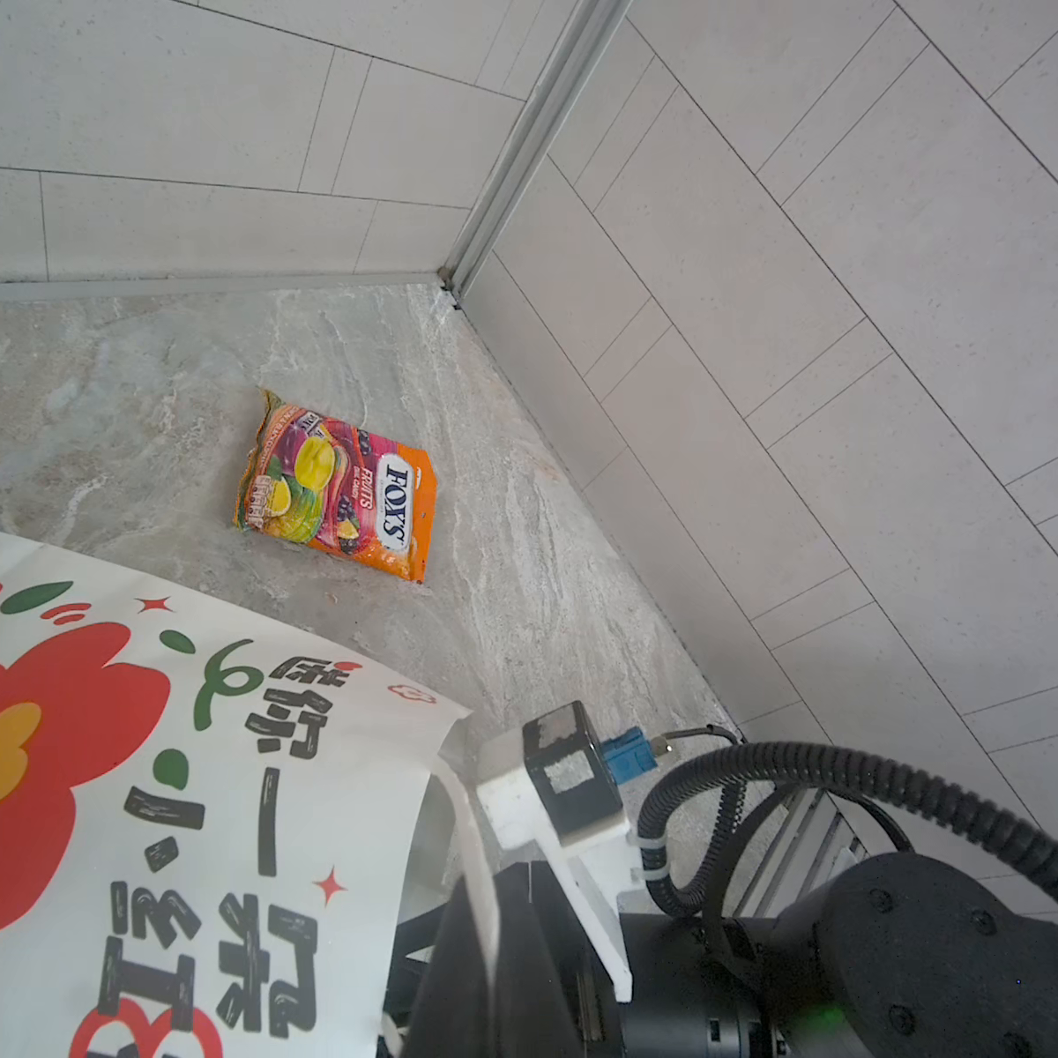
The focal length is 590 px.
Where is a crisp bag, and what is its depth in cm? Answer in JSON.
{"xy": [337, 490], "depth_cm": 51.5}
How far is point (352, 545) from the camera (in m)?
0.505
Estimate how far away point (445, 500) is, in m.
0.598
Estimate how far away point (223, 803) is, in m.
0.163
